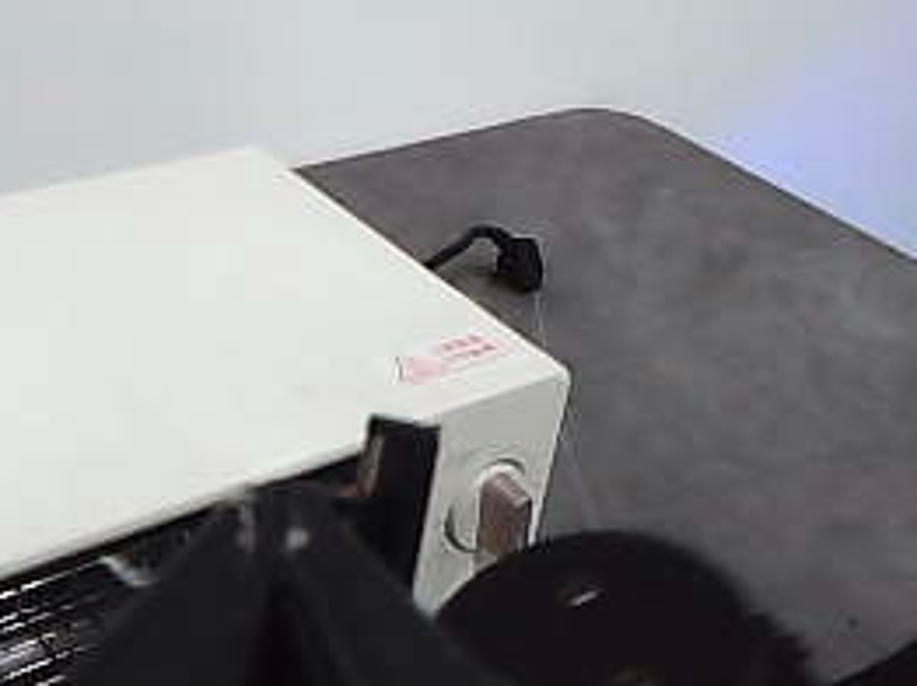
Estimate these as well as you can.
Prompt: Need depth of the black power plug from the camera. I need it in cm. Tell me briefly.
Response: Depth: 101.1 cm.

